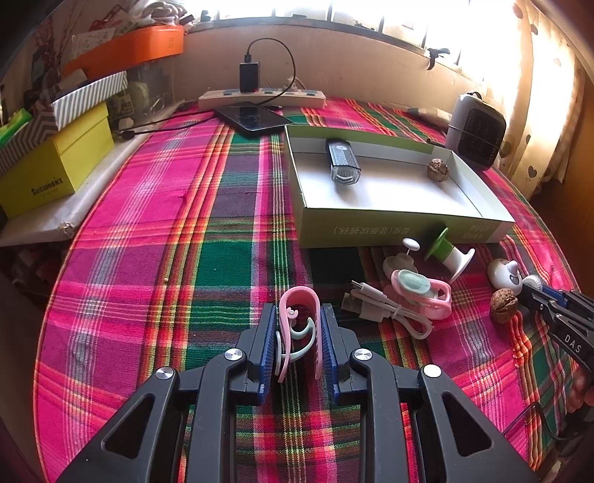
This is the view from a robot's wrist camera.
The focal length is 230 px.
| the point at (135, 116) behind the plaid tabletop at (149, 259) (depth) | 179 millimeters |
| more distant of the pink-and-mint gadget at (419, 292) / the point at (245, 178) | the point at (245, 178) |
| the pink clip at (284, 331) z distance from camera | 105 millimeters |
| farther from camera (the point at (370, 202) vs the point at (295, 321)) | the point at (370, 202) |
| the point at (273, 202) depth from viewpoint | 188 millimeters |
